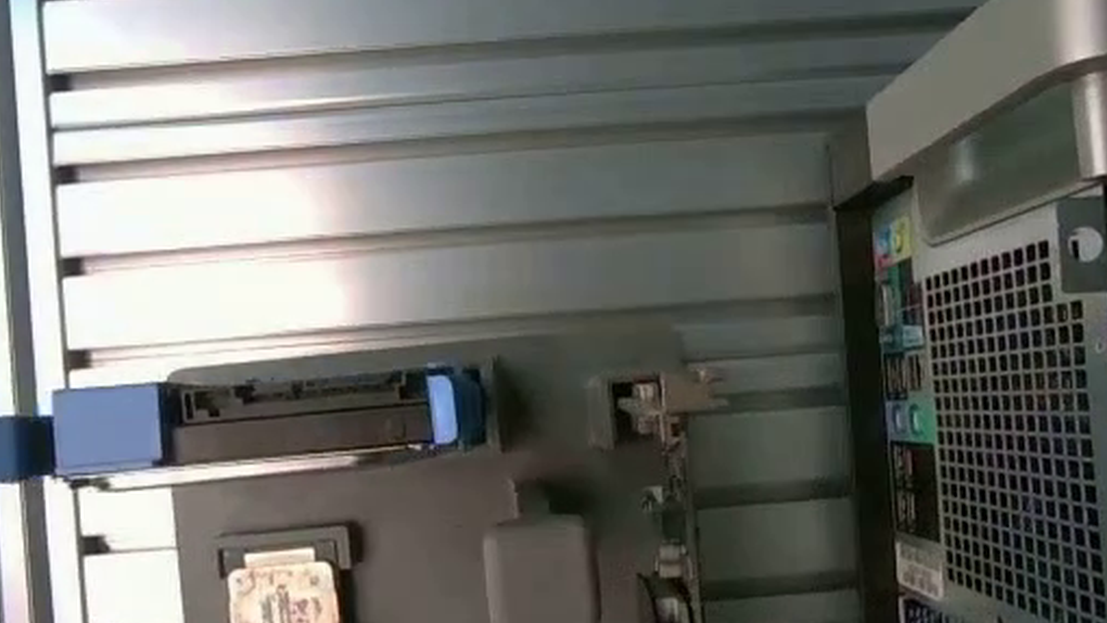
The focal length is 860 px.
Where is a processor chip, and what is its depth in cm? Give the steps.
Position in the image: (283, 593)
Edge pixels: (230, 616), (340, 606)
Size in the image = sqrt((340 - 230)^2 + (616 - 606)^2) = 110 px
Actual size ≈ 4.4 cm
Distance from the camera = focal length * actual size / size in the image = 860 * 4.4 / 110 = 34.4 cm
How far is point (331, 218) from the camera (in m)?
0.364
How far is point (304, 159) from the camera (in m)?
0.365
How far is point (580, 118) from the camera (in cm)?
36.7
